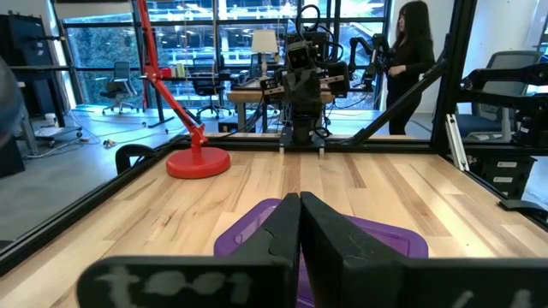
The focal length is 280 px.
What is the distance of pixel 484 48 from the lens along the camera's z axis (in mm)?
3562

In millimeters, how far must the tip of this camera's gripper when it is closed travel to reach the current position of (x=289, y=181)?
468

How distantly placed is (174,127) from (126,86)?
1.23 metres

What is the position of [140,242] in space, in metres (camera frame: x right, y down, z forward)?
(-0.192, 0.122, 0.392)

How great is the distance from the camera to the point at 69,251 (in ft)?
1.23

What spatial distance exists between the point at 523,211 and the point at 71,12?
5698mm

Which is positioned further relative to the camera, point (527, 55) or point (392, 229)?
point (527, 55)

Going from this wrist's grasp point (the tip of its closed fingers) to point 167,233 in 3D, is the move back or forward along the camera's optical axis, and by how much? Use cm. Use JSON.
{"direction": "forward", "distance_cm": 30.2}

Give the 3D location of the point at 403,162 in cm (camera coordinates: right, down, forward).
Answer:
(31.2, 1.3, 67.5)

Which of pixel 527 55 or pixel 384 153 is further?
pixel 527 55

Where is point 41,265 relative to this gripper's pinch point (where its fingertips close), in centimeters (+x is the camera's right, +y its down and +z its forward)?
(-30.8, 11.9, 23.9)

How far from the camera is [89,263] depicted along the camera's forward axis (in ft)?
1.16

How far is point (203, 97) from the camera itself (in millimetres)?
4045

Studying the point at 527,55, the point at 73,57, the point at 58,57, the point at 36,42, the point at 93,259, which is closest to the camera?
the point at 93,259

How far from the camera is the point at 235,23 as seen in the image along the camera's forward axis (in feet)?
13.02

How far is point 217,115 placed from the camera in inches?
146.41

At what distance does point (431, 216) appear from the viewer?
0.45m

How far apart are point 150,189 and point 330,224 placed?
0.55 metres

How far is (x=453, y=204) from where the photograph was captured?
48.1 cm

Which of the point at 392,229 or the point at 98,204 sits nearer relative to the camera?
the point at 392,229

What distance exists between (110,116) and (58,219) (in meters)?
5.16

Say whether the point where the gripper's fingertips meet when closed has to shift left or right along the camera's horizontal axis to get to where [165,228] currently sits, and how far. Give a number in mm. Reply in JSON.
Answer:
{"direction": "left", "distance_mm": 180}

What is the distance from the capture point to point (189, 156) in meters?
0.67

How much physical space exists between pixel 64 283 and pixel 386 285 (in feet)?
1.33

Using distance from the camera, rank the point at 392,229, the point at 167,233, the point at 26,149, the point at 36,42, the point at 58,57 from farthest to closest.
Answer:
the point at 58,57, the point at 36,42, the point at 26,149, the point at 167,233, the point at 392,229

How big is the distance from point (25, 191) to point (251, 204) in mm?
2953

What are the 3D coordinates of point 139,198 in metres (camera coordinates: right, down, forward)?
(-0.254, 0.078, 0.513)
